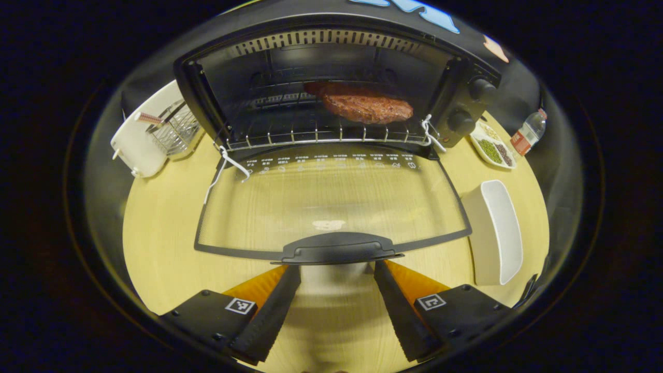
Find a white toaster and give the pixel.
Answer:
(138, 143)

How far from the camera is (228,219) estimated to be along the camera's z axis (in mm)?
165

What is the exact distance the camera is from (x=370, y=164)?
20.1 cm

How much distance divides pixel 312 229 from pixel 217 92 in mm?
202

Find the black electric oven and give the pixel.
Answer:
[466, 78]

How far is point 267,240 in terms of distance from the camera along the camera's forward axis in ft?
0.511

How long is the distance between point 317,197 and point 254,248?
0.309ft

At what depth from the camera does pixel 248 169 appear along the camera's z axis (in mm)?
198

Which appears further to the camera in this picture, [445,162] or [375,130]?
[445,162]

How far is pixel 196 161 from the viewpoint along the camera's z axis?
0.213 m

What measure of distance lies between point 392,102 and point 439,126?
0.248ft

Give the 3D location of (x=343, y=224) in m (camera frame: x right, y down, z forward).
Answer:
(0.011, 0.039, 0.165)

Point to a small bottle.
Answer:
(526, 138)

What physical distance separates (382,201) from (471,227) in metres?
0.129

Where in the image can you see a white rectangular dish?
[499,228]

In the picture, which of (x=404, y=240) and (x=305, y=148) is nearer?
(x=404, y=240)

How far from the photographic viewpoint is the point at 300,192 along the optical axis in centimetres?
18.2

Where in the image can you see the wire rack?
(321,136)

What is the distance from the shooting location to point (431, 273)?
0.448ft

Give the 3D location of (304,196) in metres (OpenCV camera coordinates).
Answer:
(-0.031, 0.007, 0.181)

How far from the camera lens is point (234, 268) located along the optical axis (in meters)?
0.140

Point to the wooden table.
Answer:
(166, 244)

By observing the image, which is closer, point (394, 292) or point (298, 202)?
point (394, 292)
